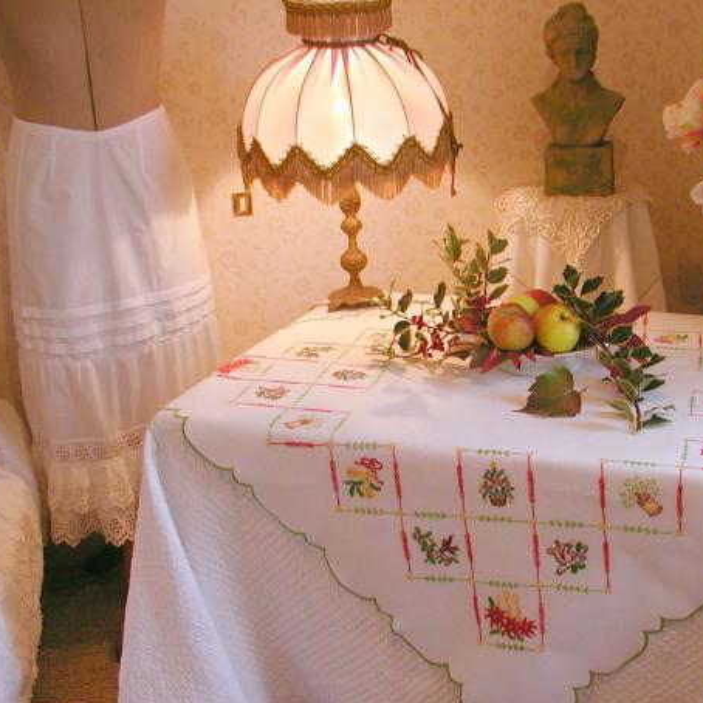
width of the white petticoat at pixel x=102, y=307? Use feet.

1.1 ft.

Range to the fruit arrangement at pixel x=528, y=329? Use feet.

7.4 ft.

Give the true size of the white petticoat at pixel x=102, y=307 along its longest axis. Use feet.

2.1 ft.

